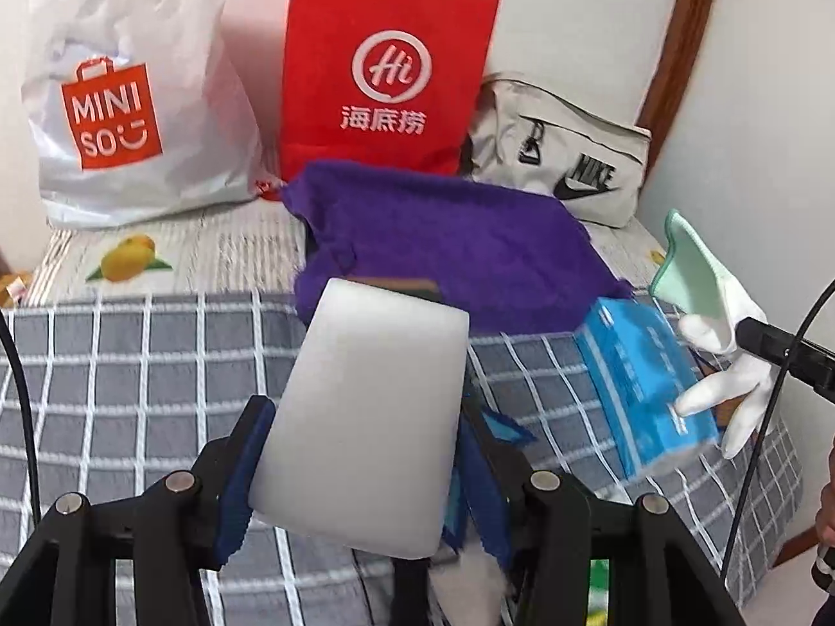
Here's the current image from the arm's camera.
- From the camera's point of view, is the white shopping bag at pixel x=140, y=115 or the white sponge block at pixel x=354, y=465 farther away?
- The white shopping bag.
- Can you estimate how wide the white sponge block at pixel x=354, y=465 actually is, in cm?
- Roughly 4.9 centimetres.
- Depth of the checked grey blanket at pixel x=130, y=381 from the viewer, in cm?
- Roughly 24.3 centimetres.
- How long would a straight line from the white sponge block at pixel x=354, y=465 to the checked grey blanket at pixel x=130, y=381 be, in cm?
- Roughly 22.1 centimetres.
